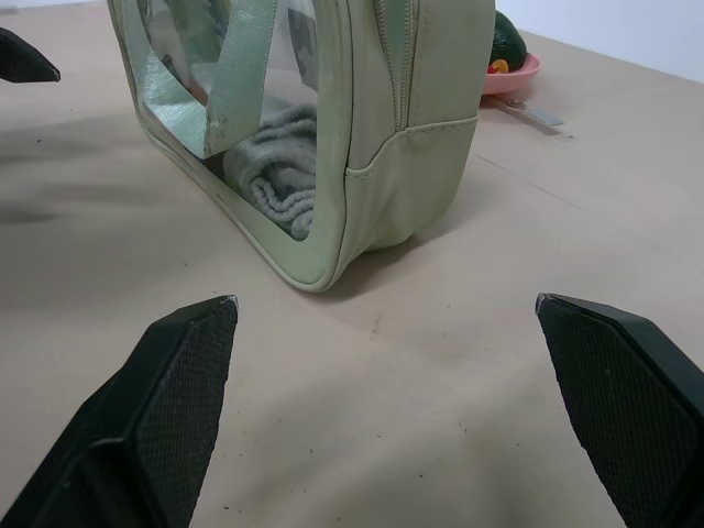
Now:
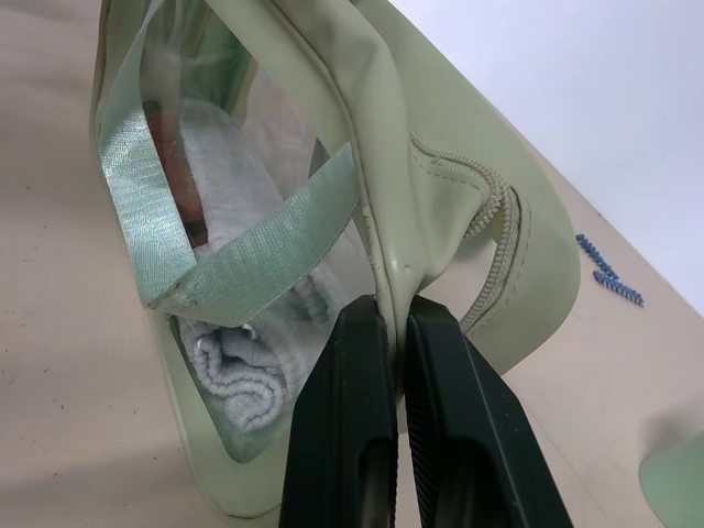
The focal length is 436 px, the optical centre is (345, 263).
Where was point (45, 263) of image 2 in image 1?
hidden
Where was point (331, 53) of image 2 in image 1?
out of view
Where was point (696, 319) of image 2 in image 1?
out of view
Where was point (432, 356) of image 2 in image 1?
on the gripper
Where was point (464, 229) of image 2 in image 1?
moved
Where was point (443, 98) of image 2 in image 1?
out of view
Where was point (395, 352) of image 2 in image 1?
on the gripper
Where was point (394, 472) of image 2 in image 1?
on the gripper
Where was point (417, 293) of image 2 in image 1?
on the gripper
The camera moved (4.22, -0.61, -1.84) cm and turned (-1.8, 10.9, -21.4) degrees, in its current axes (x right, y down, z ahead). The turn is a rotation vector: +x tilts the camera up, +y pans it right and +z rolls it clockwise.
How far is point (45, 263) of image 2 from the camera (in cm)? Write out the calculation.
In image 1: hidden, so can't triangulate
Depth by eye ≈ 19.7 cm
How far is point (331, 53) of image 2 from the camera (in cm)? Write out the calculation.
In image 1: out of view, so can't triangulate
Depth by eye ≈ 10.9 cm
